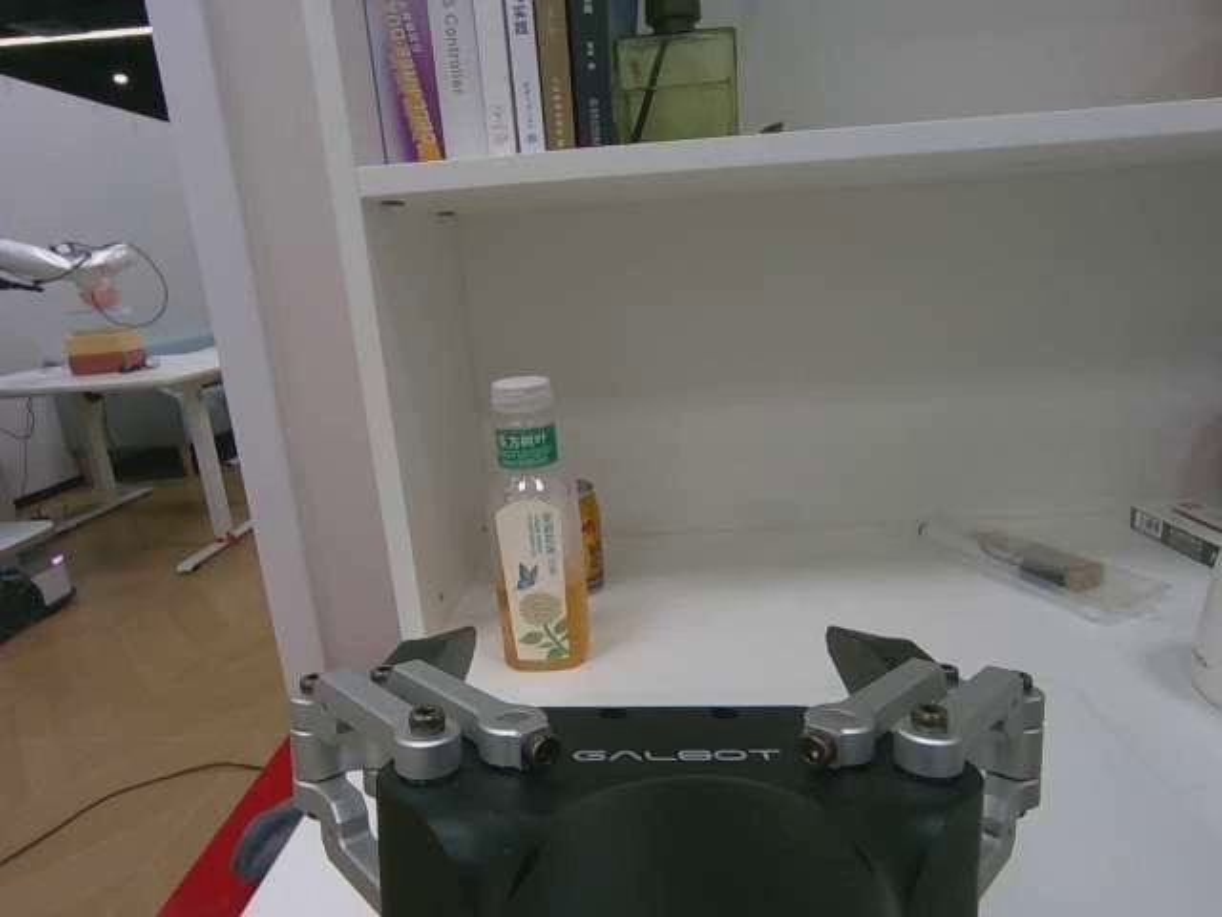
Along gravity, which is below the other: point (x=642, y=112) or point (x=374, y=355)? It's point (x=374, y=355).
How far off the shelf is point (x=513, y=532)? Its height is 10.9 cm.
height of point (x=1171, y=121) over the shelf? Its height is 33.3 cm.
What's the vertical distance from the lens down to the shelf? The camera is at 28.2 cm.
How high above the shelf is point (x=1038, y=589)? It's 0.0 cm up.
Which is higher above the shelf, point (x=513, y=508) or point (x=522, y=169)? Point (x=522, y=169) is higher.
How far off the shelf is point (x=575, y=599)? Its height is 5.3 cm.
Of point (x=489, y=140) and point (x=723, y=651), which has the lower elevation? Point (x=723, y=651) is lower.
